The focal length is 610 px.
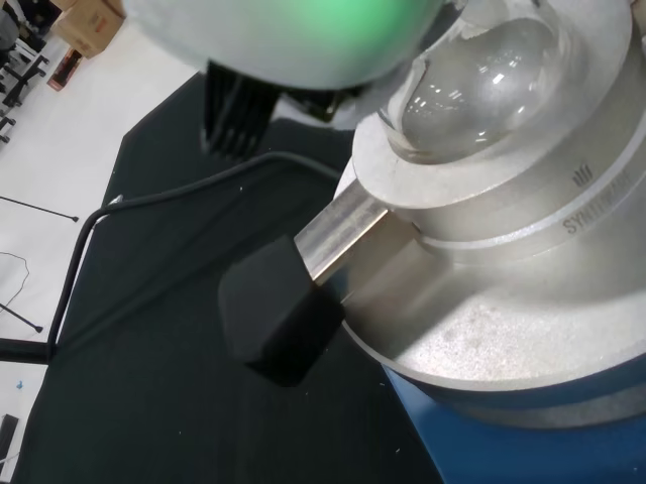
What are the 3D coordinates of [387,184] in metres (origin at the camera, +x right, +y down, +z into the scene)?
(0.016, -0.015, 0.159)

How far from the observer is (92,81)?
420.6 cm

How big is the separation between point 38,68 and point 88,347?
5322 mm

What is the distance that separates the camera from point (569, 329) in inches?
5.29

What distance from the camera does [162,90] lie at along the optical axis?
3200 millimetres

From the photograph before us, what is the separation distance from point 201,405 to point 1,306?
2962mm

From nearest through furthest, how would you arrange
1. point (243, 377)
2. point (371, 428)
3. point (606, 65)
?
point (606, 65) < point (371, 428) < point (243, 377)

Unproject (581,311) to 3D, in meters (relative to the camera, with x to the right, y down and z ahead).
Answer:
(0.056, 0.015, 0.135)

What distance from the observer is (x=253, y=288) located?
175 millimetres

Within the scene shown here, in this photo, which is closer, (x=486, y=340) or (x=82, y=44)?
(x=486, y=340)

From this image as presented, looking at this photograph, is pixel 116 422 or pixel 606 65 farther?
pixel 116 422

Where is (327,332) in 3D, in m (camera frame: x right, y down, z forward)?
(0.000, 0.024, 0.167)

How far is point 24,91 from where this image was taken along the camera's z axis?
17.325 feet

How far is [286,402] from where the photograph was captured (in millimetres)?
315

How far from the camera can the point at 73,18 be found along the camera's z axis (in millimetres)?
4392

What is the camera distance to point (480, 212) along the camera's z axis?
143 millimetres

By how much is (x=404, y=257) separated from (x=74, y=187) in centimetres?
337.4

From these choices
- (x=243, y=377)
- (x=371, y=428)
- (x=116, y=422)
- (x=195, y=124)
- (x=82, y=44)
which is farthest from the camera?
(x=82, y=44)

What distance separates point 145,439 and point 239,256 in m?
0.129

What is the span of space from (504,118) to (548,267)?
36mm

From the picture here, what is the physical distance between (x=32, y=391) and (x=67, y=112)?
2.480 m

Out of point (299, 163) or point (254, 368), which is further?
point (299, 163)

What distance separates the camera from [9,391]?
236.1 cm
